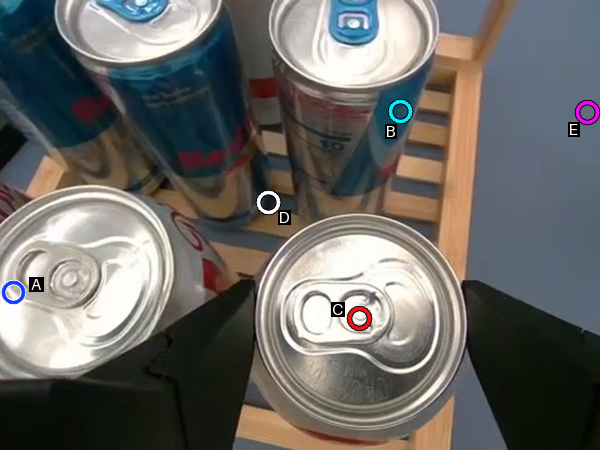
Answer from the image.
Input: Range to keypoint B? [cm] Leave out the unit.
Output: 14.0
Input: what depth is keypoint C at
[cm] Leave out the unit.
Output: 11.3
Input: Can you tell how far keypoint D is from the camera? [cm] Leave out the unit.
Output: 25.7
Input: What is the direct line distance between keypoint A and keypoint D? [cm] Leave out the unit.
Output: 15.6
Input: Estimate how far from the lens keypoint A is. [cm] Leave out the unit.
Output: 11.7
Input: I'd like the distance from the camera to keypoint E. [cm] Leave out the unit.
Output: 28.7
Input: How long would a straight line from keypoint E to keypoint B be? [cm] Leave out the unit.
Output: 23.5
